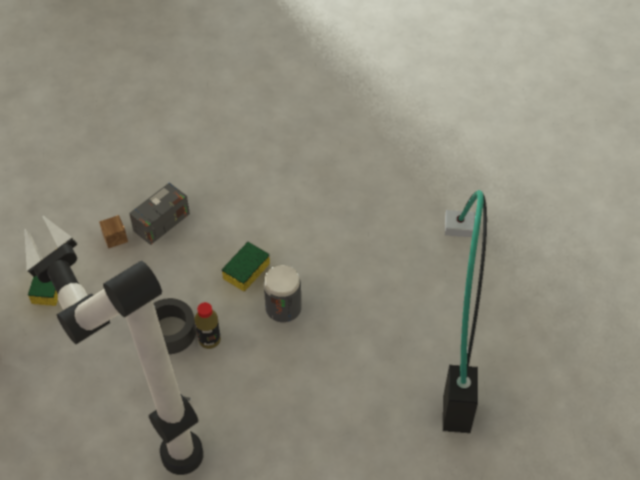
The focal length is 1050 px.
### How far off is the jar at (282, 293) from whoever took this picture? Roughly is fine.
2.2m

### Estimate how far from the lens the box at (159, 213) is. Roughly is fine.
2.3m

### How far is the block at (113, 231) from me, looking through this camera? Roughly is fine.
2.3m

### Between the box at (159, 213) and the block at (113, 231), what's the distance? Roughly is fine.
0.1m

